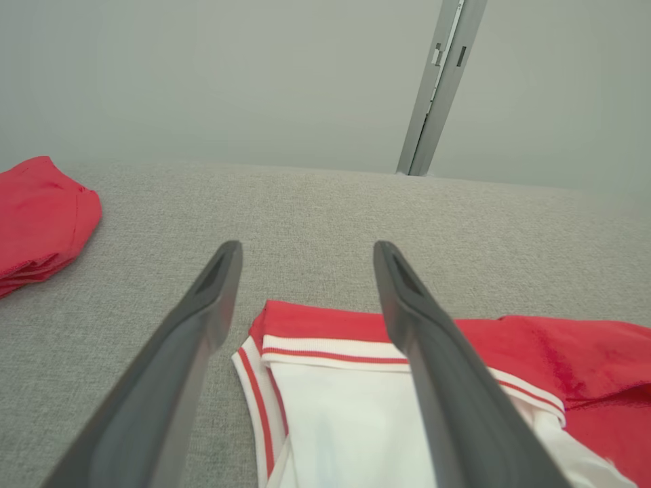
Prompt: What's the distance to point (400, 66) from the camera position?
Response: 62.3 centimeters

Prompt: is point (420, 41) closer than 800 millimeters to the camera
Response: yes

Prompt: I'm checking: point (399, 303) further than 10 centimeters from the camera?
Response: no

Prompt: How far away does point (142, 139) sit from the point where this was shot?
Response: 64.4 centimeters

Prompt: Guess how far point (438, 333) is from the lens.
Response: 7.6 centimeters

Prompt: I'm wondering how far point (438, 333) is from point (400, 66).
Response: 66.4 centimeters

